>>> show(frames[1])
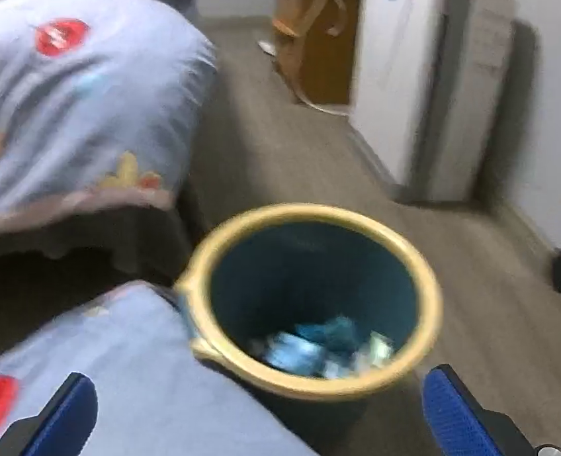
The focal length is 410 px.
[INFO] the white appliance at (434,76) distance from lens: 80 centimetres
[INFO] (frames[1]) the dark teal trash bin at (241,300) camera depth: 52 centimetres
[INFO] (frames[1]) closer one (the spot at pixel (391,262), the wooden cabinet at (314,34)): the spot at pixel (391,262)
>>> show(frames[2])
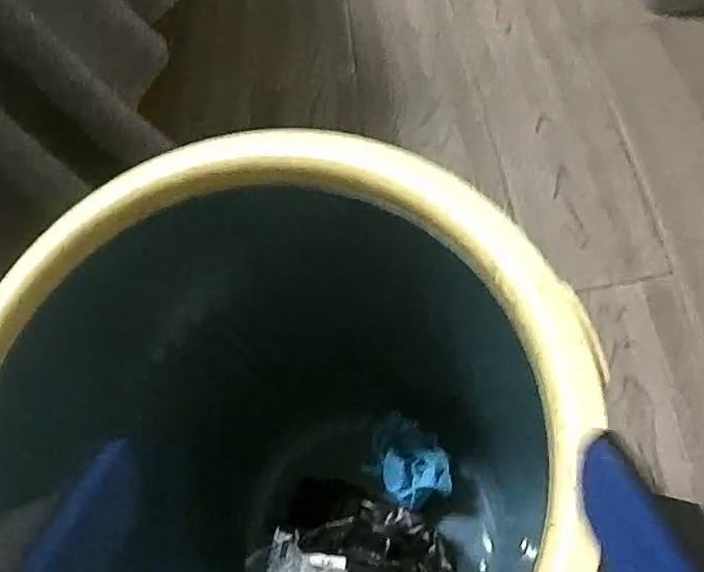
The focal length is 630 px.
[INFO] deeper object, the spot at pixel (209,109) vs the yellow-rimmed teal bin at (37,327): the spot at pixel (209,109)
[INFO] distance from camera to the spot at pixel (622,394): 42 centimetres
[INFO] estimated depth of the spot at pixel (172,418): 35 centimetres
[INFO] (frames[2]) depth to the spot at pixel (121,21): 46 centimetres
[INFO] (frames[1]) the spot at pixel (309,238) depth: 52 centimetres
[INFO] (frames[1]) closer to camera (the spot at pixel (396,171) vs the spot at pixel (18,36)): the spot at pixel (18,36)
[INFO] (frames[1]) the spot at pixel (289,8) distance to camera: 140 centimetres
